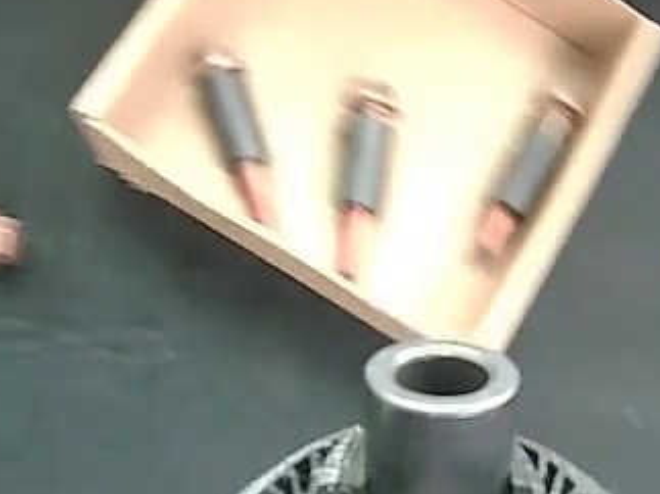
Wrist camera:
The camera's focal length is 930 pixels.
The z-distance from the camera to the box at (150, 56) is 334 millimetres.
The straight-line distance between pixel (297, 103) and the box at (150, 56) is 60 millimetres.
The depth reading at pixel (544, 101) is 371 millimetres.
